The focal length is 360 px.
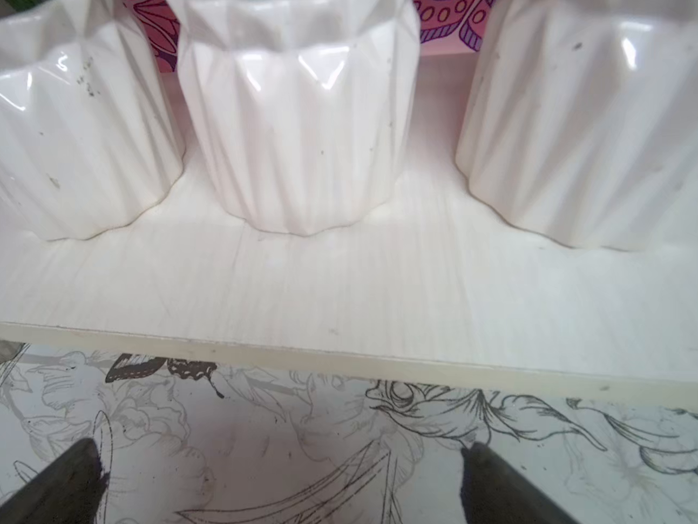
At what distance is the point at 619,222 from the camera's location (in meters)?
0.137

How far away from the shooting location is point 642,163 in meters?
0.120

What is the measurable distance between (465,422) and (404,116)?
12.4cm

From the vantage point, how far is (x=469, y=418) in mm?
173

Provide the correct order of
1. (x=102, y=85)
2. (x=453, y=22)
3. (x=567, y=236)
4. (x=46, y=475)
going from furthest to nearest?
(x=453, y=22) > (x=567, y=236) > (x=102, y=85) > (x=46, y=475)

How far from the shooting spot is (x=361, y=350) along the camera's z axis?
0.120 m

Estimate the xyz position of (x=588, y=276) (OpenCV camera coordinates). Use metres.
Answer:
(0.079, 0.004, 0.140)

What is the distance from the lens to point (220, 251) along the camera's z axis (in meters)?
0.144

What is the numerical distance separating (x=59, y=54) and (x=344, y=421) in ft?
0.571

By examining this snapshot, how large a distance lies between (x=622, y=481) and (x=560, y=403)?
2.9 centimetres

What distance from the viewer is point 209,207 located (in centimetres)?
16.0

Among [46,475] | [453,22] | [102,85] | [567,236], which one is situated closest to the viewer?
[46,475]

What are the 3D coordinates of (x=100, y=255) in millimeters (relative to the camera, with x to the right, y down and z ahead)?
(-108, -2, 141)

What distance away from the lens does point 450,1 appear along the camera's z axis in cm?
38.8

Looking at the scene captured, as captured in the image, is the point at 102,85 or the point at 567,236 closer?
the point at 102,85

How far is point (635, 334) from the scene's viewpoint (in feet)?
0.418

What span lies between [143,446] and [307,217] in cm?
12.5

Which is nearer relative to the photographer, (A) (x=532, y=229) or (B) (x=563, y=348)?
(B) (x=563, y=348)

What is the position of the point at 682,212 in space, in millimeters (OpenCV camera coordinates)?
(100, -15, 133)

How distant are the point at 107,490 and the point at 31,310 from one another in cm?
8.1

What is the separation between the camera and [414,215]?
157 mm

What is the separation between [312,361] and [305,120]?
0.242ft

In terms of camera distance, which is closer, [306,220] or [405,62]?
[405,62]
